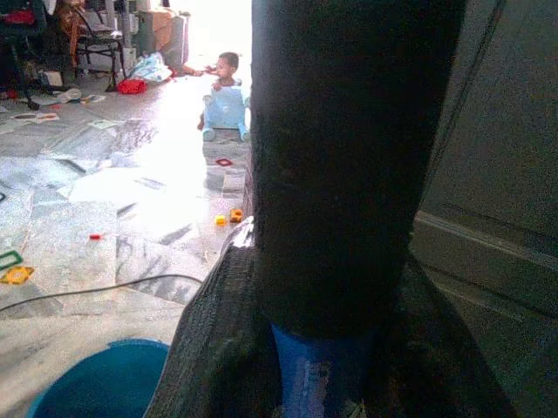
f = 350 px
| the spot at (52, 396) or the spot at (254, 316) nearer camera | the spot at (254, 316) |
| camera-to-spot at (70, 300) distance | 1112 mm |
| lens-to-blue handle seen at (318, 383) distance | 62 mm |
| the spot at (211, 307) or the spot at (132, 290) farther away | the spot at (132, 290) |
